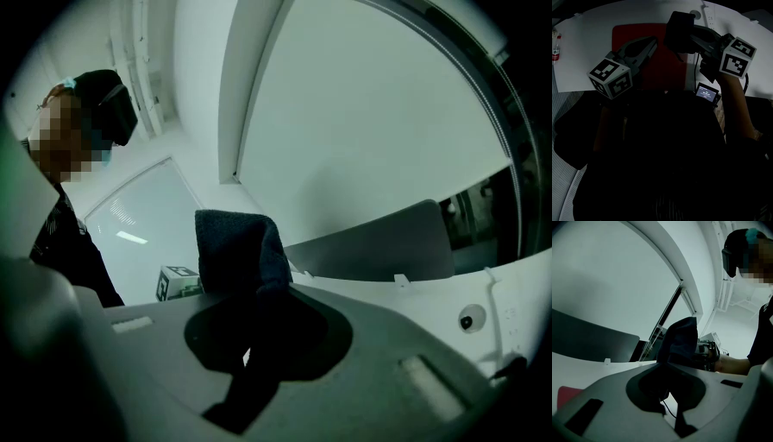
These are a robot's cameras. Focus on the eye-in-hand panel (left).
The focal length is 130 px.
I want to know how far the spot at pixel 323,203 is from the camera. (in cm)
57.8 centimetres.
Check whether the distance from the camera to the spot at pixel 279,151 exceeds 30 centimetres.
Yes.
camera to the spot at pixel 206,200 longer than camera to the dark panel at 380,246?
Yes.
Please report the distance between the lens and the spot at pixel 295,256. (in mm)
754 millimetres.
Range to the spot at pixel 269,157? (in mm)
669 millimetres.
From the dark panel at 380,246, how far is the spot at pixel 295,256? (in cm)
51.3 centimetres.
